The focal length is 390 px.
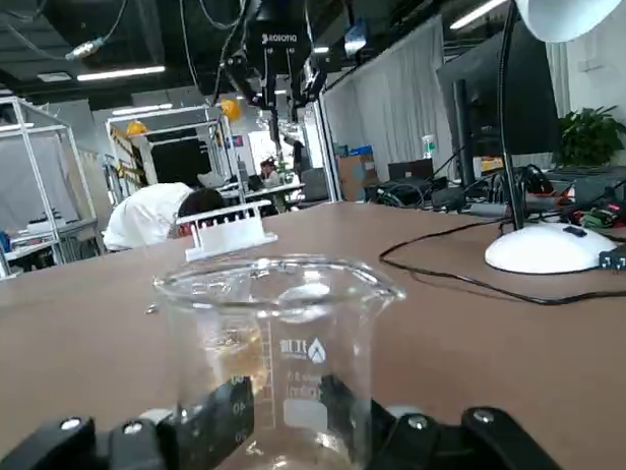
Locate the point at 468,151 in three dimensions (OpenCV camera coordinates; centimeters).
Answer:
(46.0, -24.7, 115.9)

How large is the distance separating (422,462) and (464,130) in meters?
1.192

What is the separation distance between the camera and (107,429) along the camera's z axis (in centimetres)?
29.3

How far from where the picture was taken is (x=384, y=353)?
0.331 m

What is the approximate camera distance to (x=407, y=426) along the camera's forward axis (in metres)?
0.110

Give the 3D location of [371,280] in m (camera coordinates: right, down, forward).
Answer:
(0.024, 0.019, 0.162)

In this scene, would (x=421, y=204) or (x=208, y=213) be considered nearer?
(x=208, y=213)

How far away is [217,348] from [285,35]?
0.537m

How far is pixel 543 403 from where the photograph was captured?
235 mm

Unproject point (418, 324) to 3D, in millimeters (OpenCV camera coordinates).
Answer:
(100, 85, 373)

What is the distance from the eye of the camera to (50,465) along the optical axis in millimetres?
99

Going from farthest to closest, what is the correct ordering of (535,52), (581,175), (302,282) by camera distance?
(581,175) → (535,52) → (302,282)

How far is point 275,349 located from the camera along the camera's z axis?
0.393 feet

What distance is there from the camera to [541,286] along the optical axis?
40.1 centimetres

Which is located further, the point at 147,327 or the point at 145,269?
the point at 145,269

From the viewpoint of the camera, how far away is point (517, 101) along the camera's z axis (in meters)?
0.999

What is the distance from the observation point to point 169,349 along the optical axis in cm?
42.4

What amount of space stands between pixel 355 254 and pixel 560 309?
0.362m

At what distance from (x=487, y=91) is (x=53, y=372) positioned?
117.4cm

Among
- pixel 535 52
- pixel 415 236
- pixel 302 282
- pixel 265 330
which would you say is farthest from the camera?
pixel 535 52

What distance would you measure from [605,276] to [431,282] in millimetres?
173

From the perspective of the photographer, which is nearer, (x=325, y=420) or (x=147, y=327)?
(x=325, y=420)

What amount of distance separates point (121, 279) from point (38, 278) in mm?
435
